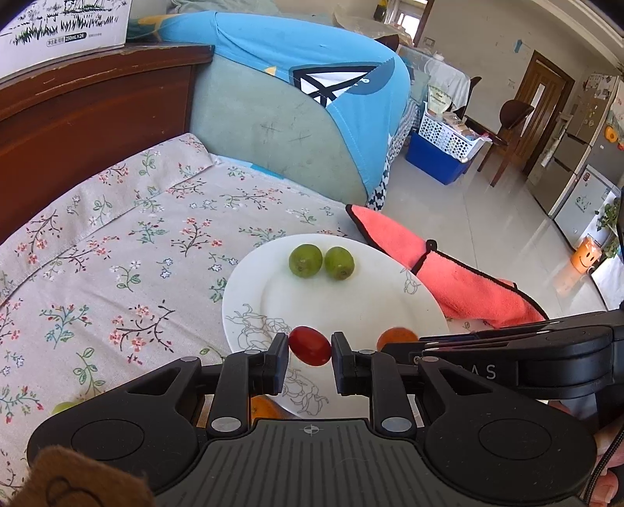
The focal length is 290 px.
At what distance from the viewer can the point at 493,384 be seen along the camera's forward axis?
72mm

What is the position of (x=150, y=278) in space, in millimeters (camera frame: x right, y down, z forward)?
(-142, 8, 228)

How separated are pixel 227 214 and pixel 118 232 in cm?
12.8

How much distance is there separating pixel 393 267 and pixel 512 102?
257.2cm

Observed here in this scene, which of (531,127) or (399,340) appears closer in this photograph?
(399,340)

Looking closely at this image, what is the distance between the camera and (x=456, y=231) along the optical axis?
4.088ft

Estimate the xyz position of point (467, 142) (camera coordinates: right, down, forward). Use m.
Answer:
(0.879, -0.727, 1.378)

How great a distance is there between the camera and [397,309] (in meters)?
0.277

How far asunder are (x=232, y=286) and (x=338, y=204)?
22.8cm

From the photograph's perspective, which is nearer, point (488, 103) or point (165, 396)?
point (165, 396)

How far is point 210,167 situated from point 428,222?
1049mm

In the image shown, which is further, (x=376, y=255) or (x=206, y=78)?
(x=206, y=78)

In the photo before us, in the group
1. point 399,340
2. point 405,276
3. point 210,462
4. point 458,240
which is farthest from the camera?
point 458,240

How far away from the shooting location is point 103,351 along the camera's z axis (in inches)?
6.65

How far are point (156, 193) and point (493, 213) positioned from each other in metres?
1.938

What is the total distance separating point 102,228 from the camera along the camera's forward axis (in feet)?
0.842

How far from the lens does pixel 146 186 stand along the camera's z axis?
0.311m

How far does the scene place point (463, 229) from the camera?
128.1cm

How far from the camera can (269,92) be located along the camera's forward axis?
356 millimetres

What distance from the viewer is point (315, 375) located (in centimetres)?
20.5

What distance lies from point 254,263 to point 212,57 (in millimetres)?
348

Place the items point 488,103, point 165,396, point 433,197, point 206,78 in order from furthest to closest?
point 488,103 → point 433,197 → point 206,78 → point 165,396

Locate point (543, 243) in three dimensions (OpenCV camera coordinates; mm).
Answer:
(1734, -195, 1683)
